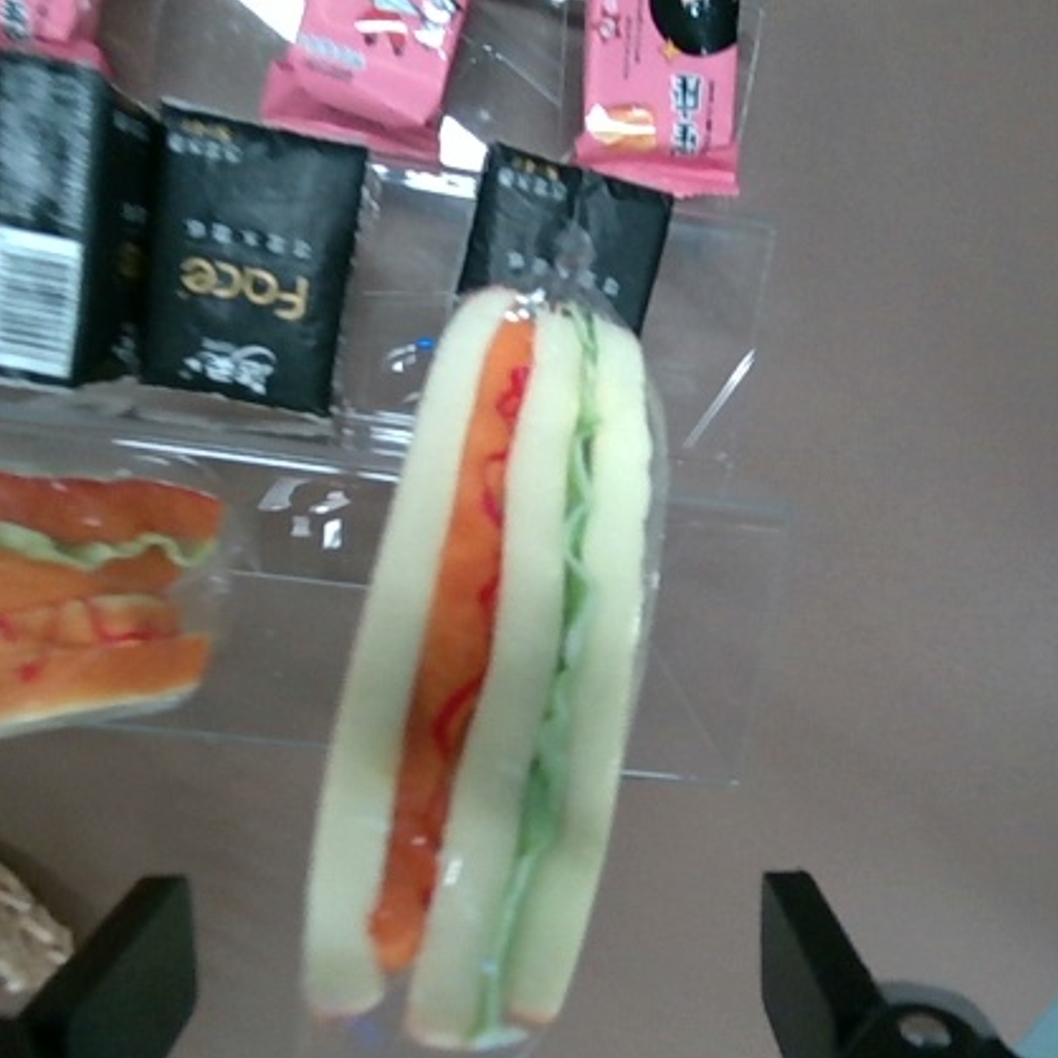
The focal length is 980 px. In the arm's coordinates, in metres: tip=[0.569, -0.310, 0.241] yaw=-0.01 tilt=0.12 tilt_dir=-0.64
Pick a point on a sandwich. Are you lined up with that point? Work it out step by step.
Sandwich: pixel (489, 674)
Spot straight below the gripper: (484, 859)
Offset right in the image: about 0.002 m
Offset up in the image: about 0.025 m
Image right, in the arm's axes = (cos(yaw), sin(yaw)) = (cos(-0.01), sin(-0.01)) = (1.000, -0.010)
Image up, in the arm's axes = (-sin(yaw), cos(yaw)) = (0.010, 1.000)
Move = offset right * image right + offset up * image up = 0.002 * (1.000, -0.010) + 0.025 * (0.010, 1.000) = (0.002, 0.025) m
Goal = tip + move = (0.569, -0.310) + (0.002, 0.025) = (0.571, -0.285) m
Length of the move = sqrt(0.002^2 + 0.025^2) = 0.025 m
Lined up (within 0.02 m)? 0.025 >= 0.02, so no
